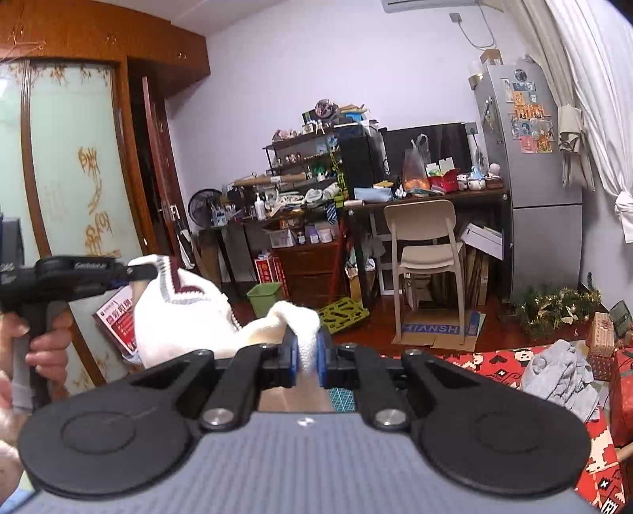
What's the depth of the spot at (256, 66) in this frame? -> 2.15 metres
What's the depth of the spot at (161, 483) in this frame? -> 0.03 metres
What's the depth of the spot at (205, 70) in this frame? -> 2.27 metres
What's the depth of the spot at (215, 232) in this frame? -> 2.56 metres
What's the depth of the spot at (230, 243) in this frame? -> 2.79 metres
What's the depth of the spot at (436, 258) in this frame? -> 1.40 metres
